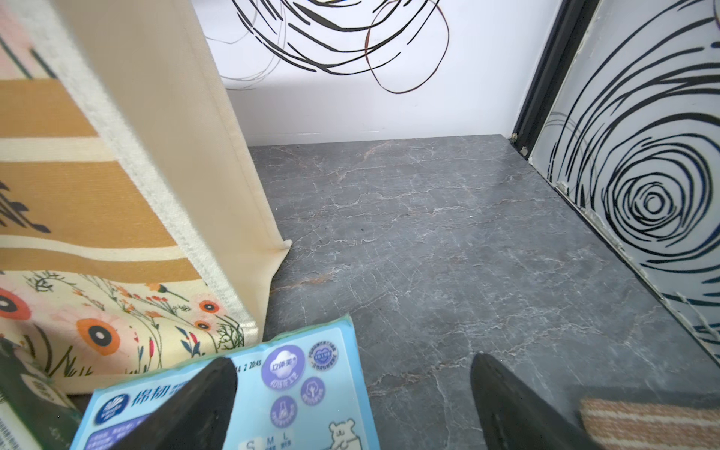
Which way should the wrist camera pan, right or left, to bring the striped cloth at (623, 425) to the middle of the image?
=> right
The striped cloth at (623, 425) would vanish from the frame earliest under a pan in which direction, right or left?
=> left
